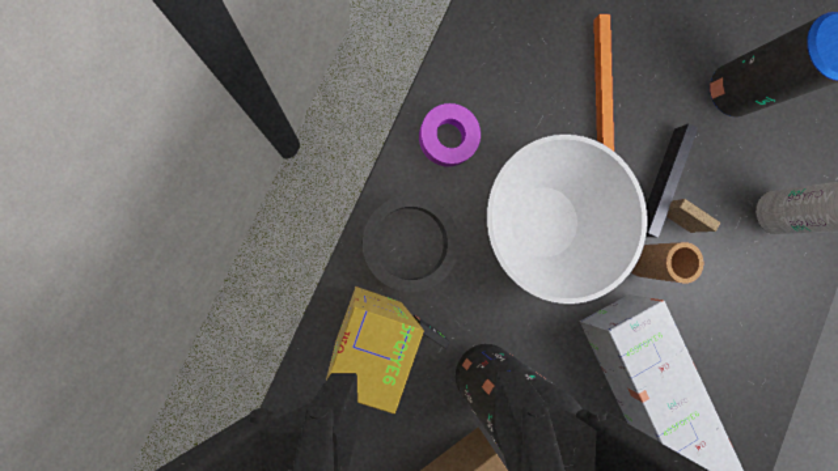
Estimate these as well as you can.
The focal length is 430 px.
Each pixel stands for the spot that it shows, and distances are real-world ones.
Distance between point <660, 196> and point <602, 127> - 10.2 cm
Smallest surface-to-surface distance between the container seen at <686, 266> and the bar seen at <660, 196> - 0.8 cm
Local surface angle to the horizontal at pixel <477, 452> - 90°
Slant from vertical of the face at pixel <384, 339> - 90°
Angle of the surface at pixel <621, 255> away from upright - 27°
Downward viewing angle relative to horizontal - 82°
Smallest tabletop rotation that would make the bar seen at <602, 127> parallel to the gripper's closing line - 90°
